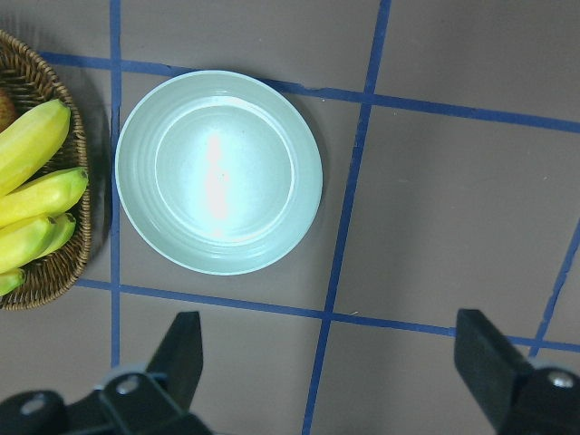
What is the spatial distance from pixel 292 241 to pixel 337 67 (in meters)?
0.170

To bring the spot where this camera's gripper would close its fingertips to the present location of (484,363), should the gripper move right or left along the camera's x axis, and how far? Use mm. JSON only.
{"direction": "right", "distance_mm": 42}

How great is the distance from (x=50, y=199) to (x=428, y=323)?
1.311 feet

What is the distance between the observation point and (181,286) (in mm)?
467

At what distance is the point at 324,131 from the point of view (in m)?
0.409

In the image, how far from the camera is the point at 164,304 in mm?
475

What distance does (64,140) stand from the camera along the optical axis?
1.229 ft

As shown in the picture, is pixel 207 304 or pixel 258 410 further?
pixel 258 410

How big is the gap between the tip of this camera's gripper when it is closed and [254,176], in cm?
27.5

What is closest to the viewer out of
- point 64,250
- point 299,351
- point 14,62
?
point 14,62

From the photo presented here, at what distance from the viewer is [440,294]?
1.508 feet

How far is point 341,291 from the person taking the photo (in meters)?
0.462

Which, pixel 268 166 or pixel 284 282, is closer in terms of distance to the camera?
pixel 268 166

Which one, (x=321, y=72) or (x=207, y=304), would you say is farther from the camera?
(x=207, y=304)

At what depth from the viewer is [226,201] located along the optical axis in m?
0.425

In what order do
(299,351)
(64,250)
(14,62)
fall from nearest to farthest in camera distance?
(14,62) < (64,250) < (299,351)

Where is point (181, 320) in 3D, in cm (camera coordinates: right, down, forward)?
(-3.7, 3.3, 13.6)

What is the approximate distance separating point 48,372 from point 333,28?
0.506m

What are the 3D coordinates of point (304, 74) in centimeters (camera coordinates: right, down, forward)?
(0.7, -13.1, 39.3)

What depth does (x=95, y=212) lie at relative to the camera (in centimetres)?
44.2

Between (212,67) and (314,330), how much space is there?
0.974ft

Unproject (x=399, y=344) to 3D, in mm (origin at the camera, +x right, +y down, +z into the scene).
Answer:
(116, 146, 481)

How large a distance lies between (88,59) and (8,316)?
0.311 m

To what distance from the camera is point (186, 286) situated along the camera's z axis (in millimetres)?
466

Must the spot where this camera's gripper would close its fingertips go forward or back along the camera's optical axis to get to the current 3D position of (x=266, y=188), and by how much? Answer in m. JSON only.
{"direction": "forward", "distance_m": 0.261}

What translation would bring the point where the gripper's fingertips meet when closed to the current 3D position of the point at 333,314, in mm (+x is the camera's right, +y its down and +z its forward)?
(30, 70, 312)

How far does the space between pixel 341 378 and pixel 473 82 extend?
0.350 m
